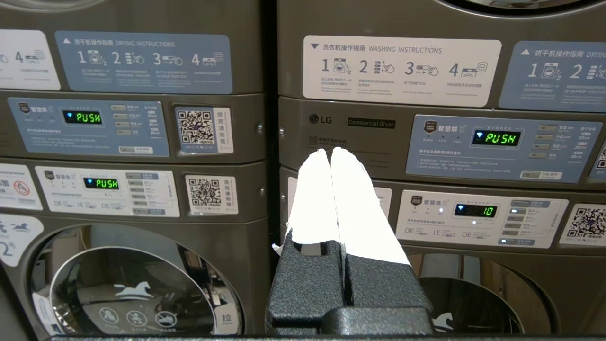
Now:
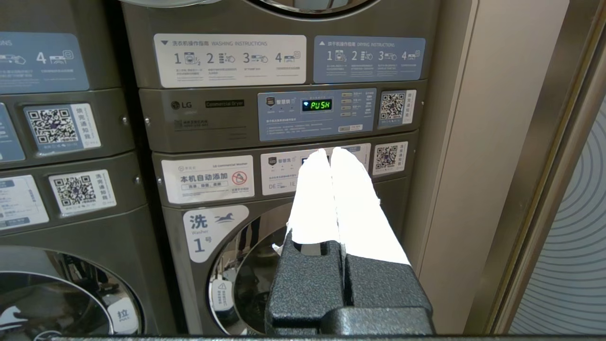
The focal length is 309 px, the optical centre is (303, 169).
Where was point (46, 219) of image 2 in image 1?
[178, 215]
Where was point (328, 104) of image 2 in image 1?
[514, 138]
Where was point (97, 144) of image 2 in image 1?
[230, 150]
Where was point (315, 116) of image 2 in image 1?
[489, 152]
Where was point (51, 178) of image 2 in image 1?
[187, 177]
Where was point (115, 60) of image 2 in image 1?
[261, 63]
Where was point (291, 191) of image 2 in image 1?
[434, 241]
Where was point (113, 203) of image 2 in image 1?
[235, 212]
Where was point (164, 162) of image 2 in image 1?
[290, 178]
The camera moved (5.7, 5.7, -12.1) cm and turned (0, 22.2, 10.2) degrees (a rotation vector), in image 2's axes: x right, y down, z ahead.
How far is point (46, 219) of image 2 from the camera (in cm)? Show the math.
Match in image 1: (178, 215)
Lens distortion: small
Without the rotation = (178, 215) rotated by (0, -22.2, -10.2) degrees = (18, 268)
Shift in y = 268 - 219 = 49 px
Pixels from centre = 268 - 169 = 99 px
Depth = (focal length · move down - pixels from centre · move ahead) / shift = (309 · 5.7 - 99 · (-12.1)) / 49 = (1761.3 - (-1197.9)) / 49 = 2959.2 / 49 = 60.4 cm
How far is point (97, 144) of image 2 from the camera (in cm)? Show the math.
Match in image 1: (230, 150)
Lens distortion: small
Without the rotation = (230, 150) rotated by (0, -22.2, -10.2) degrees = (80, 174)
Shift in y = 174 - 144 = 30 px
Pixels from centre = 174 - 169 = 5 px
Depth = (focal length · move down - pixels from centre · move ahead) / shift = (309 · 5.7 - 5 · (-12.1)) / 30 = (1761.3 - (-60.5)) / 30 = 1821.8 / 30 = 60.7 cm
